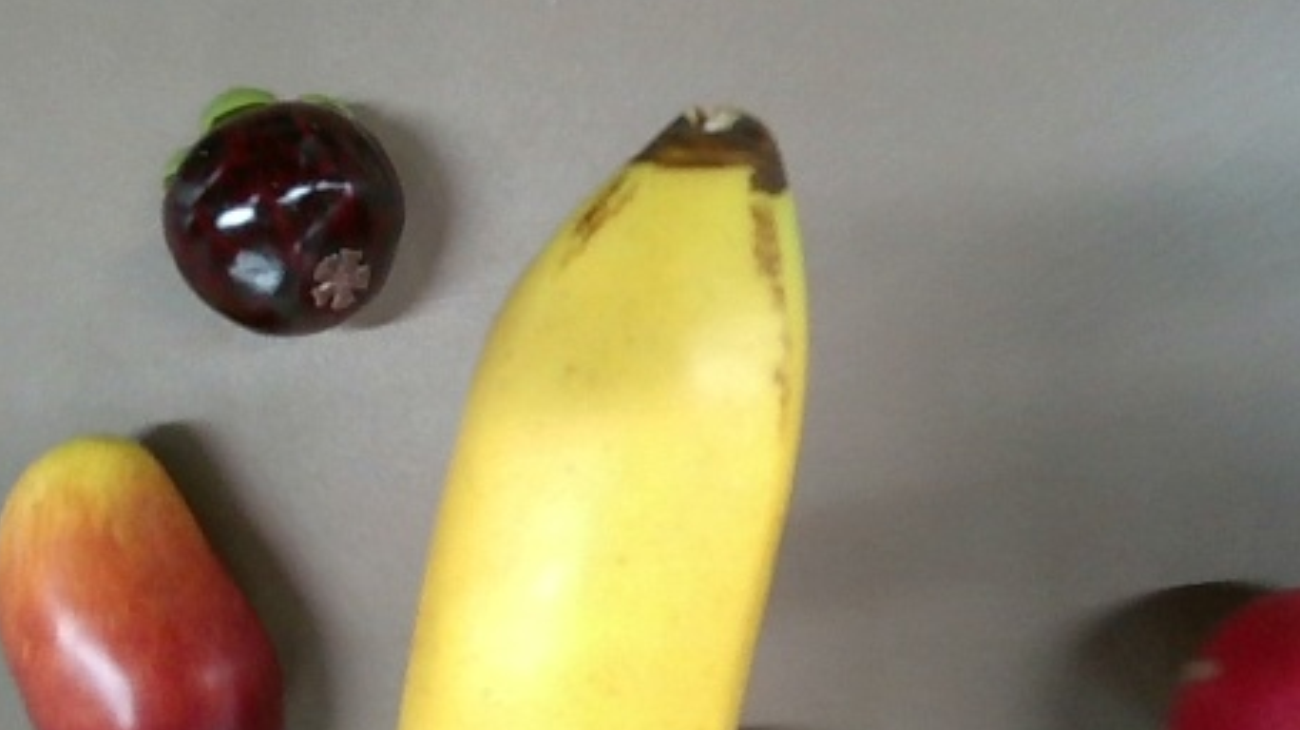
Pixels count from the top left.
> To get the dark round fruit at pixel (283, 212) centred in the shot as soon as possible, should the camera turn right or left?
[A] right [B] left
[B] left
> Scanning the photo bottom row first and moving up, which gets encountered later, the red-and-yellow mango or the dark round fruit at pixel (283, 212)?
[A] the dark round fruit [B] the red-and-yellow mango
[A] the dark round fruit
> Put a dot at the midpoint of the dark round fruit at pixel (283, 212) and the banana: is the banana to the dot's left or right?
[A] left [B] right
[B] right
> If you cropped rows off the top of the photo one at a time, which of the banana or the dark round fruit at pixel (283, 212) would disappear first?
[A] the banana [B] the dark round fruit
[B] the dark round fruit
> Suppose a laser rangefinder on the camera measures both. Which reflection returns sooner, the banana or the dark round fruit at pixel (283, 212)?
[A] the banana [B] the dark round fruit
[A] the banana
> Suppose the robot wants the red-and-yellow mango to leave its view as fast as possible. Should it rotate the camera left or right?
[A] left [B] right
[B] right
